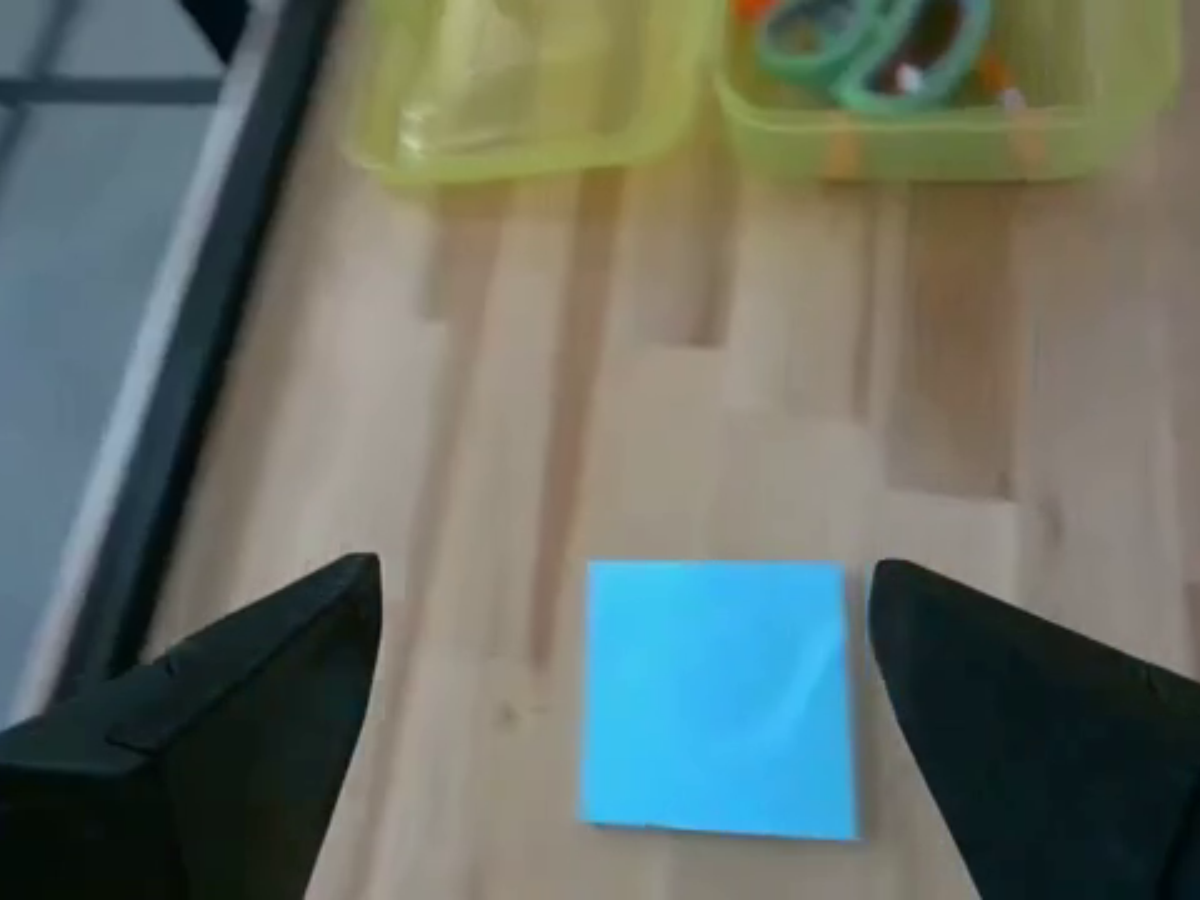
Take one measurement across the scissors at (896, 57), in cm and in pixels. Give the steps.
Real size ≈ 7.6 cm
Opposite edges: (758, 57), (978, 57)
Apparent size = 978 - 758 = 220 px
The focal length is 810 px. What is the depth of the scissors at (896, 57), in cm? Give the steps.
Distance from the camera = focal length × real size / apparent size = 810 × 7.6 / 220 = 28.0 cm
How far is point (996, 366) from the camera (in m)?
0.26
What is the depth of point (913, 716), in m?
0.10
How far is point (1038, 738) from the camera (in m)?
0.07
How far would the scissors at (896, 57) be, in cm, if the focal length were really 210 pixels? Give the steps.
Distance from the camera = focal length × real size / apparent size = 210 × 7.6 / 220 = 7.3 cm
